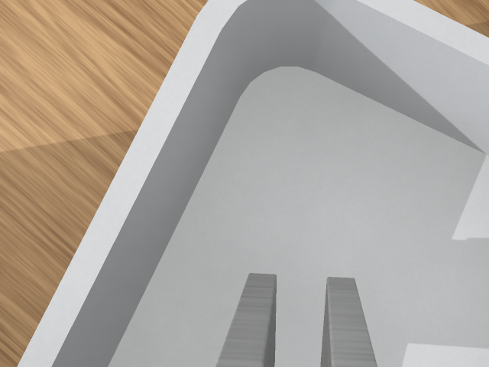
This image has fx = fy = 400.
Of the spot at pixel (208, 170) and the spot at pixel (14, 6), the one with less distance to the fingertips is the spot at pixel (208, 170).
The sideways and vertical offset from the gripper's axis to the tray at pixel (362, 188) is 0.6 inches to the right and 0.8 inches up.
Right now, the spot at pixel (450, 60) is 2.3 inches from the gripper tips.
